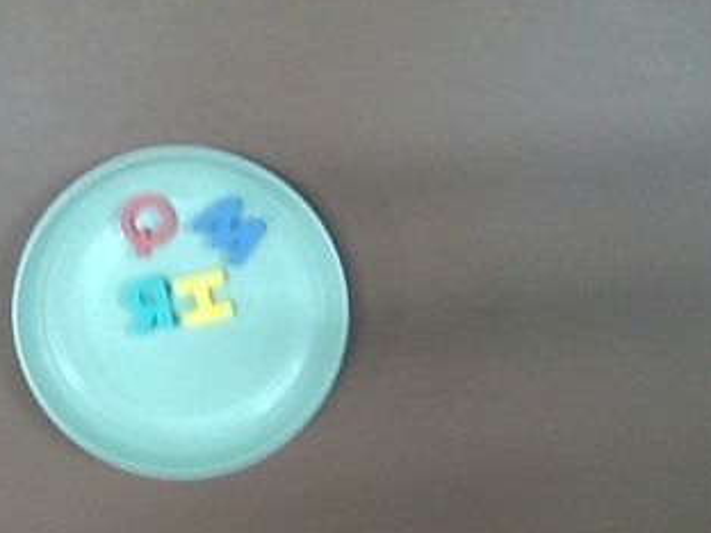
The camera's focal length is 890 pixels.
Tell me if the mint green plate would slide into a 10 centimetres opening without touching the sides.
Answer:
No
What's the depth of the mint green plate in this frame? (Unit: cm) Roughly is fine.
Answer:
55 centimetres
